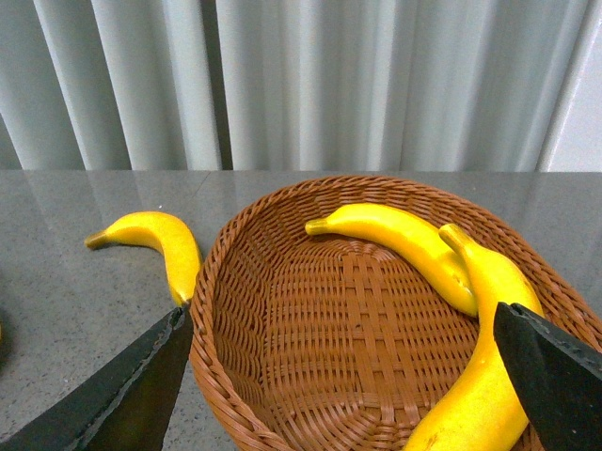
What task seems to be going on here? The gripper seems to be putting bananas into a basket or taking them out.
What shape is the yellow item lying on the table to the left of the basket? Long and curved
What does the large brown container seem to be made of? It seems to be made of woven wicker.
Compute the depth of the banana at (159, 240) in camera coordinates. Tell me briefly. The camera sees the banana at (159, 240) at a depth of 38.2 centimeters.
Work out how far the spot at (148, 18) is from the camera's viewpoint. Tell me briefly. From the lens, the spot at (148, 18) is about 55.5 centimeters away.
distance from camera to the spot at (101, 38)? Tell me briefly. The depth of the spot at (101, 38) is 53.3 centimeters.
